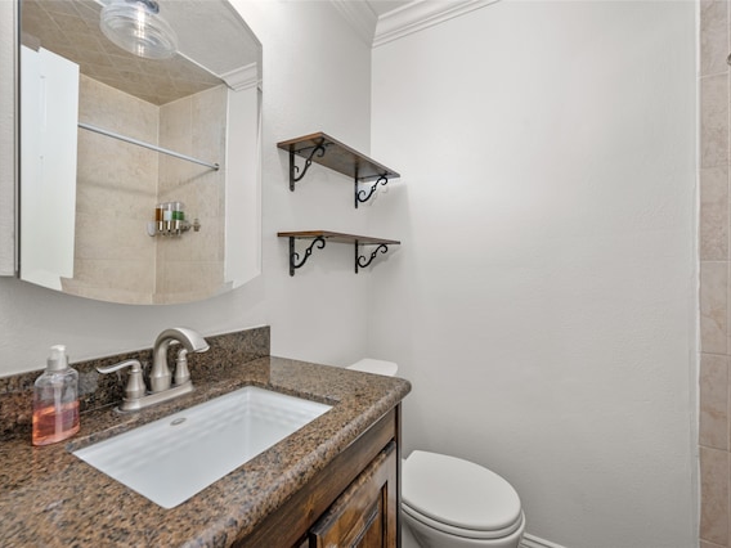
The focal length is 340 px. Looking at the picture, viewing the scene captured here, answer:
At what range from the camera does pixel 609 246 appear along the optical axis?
1289 millimetres

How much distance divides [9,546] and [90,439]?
10.4 inches

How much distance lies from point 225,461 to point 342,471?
12.5 inches

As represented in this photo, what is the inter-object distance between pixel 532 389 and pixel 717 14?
4.78ft

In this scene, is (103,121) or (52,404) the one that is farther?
(103,121)

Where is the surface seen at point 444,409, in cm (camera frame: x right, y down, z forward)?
(38, 64, 159)

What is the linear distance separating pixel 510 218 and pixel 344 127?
869 millimetres

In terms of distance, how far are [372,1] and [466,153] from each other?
0.87m

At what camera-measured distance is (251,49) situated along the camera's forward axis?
1080 mm

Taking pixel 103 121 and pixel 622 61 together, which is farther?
pixel 622 61

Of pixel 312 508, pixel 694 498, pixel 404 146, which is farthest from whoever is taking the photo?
pixel 404 146

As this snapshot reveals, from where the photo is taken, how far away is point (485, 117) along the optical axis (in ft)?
4.94

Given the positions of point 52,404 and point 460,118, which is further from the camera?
point 460,118

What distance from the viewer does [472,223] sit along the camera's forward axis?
1537mm

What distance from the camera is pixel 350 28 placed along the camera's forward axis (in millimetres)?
1642

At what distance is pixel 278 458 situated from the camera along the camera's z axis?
1.79ft

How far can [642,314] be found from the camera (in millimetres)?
1237

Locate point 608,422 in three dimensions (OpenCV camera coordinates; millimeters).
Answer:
(925, 567, 1283)

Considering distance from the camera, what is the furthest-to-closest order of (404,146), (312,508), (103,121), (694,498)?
(404,146) → (694,498) → (103,121) → (312,508)

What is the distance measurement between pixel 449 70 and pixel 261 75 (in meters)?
0.92

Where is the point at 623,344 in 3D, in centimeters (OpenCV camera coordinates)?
(97, 26, 126)

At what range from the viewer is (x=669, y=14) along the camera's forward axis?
1191 millimetres

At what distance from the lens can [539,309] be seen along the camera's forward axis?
1398 mm
